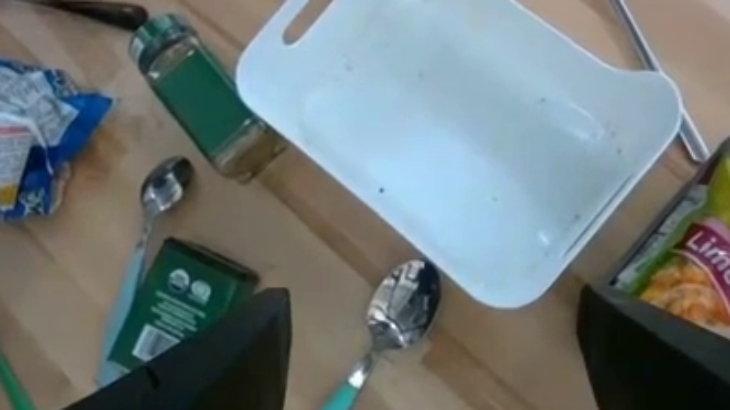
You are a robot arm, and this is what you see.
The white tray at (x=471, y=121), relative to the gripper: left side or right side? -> right
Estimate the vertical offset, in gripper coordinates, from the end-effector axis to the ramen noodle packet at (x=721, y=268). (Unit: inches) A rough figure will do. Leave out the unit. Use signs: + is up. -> -2
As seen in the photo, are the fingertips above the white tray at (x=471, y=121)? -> No.
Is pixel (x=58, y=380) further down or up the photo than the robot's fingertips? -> Down.
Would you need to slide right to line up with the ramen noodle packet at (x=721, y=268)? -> Yes.
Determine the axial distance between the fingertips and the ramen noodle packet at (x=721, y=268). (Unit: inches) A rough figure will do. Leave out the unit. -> 5
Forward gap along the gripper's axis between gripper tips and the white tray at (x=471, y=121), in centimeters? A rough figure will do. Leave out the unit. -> 27
